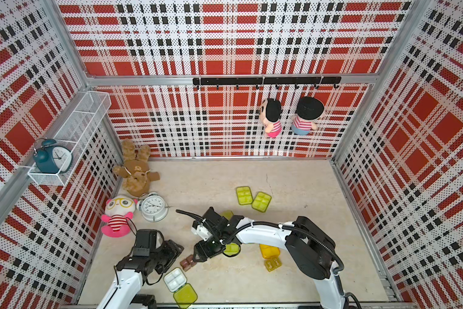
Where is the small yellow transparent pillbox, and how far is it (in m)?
(271, 265), 0.850 m
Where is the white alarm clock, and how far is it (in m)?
(153, 207), 0.999 m
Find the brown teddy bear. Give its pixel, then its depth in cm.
(136, 172), 105.3 cm
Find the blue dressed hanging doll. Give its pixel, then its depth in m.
(309, 109), 0.939 m
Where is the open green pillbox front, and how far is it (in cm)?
(185, 297), 80.4 cm
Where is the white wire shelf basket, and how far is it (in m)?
(73, 135), 0.789 m
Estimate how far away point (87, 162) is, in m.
0.943
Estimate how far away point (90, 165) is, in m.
0.966
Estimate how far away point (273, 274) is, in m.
0.850
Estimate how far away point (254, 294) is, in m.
0.808
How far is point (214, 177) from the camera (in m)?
1.157
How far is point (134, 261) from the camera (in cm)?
61.0
